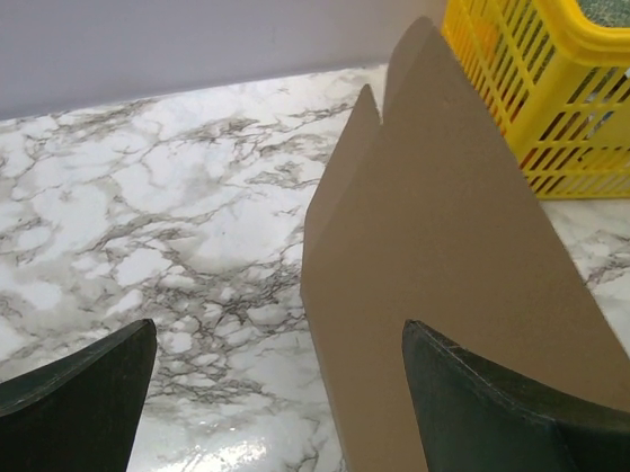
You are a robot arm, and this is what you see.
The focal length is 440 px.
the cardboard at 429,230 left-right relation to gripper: right
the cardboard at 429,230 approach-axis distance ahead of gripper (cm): 8.2
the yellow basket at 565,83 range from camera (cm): 35.3
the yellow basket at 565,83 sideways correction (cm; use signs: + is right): 22.4
